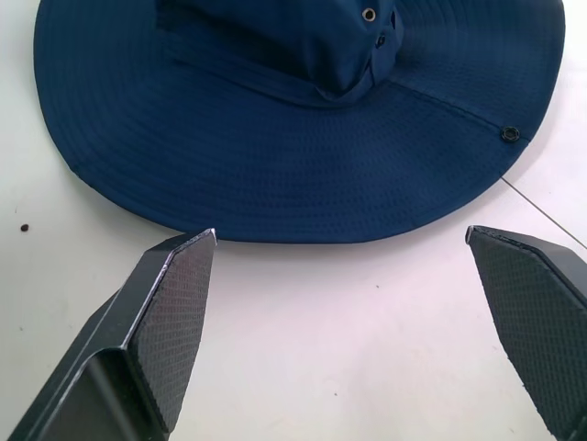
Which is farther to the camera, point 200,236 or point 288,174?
point 288,174

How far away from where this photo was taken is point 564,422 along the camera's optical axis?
0.066m

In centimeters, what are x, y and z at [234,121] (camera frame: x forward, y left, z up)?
(19.3, 2.9, 5.2)

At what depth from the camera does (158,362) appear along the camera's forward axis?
0.214ft

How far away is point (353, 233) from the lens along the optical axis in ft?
0.584

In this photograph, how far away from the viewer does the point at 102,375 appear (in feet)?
0.184

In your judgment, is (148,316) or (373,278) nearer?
(148,316)

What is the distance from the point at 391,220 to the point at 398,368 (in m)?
0.071

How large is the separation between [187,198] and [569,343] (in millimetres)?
152

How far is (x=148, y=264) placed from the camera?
0.073 m

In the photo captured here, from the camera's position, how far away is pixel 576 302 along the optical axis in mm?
63

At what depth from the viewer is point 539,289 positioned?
73 mm

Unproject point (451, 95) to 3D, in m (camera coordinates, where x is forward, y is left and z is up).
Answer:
(0.211, -0.096, 0.073)

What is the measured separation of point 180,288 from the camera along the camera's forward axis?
0.076m

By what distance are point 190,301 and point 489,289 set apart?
7.6 centimetres

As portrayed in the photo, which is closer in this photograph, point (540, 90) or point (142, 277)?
point (142, 277)

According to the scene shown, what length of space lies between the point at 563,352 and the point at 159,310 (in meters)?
0.075

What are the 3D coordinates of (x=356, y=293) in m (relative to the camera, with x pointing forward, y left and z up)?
(0.184, -0.034, -0.037)

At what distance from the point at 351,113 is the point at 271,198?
72 millimetres

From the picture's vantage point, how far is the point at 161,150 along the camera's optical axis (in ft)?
0.601

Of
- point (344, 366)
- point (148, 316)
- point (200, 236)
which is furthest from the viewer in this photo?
point (344, 366)

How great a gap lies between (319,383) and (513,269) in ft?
0.366

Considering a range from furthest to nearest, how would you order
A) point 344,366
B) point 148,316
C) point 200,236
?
point 344,366
point 200,236
point 148,316
